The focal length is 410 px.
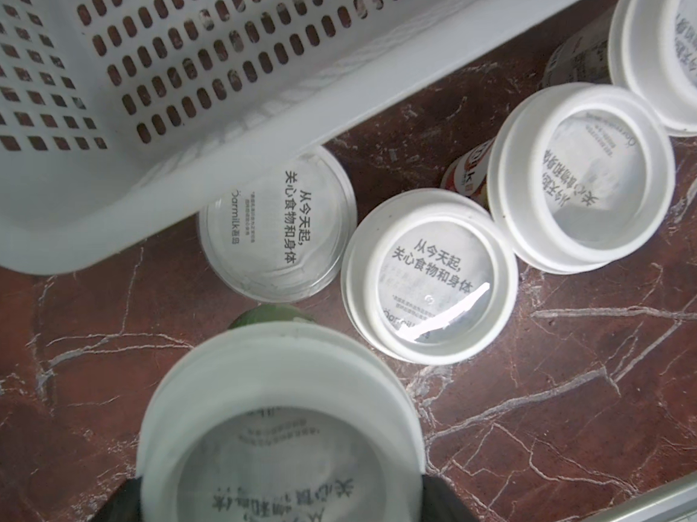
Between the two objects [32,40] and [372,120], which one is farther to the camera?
[372,120]

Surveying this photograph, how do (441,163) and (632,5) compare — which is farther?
(441,163)

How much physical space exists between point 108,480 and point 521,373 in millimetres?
269

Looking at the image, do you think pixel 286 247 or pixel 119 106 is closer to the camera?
pixel 286 247

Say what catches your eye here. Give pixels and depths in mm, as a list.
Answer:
- yogurt cup (282, 467): 87 mm

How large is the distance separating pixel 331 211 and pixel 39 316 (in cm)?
18.6

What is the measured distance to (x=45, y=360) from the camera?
219mm

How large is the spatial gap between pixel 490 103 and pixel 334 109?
0.491ft

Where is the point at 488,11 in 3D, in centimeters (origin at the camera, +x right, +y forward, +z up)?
(4.1, 13.5, 7.2)

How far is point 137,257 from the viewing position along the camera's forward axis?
8.72 inches

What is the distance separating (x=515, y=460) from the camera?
285 mm

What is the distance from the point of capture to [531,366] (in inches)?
10.91

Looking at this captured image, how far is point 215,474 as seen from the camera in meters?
0.084

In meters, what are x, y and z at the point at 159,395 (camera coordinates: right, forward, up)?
(-0.045, 0.089, -0.029)

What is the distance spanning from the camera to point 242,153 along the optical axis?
0.127 meters

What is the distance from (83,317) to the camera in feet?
0.722

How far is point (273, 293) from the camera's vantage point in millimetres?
181

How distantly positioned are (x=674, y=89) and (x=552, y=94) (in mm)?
45
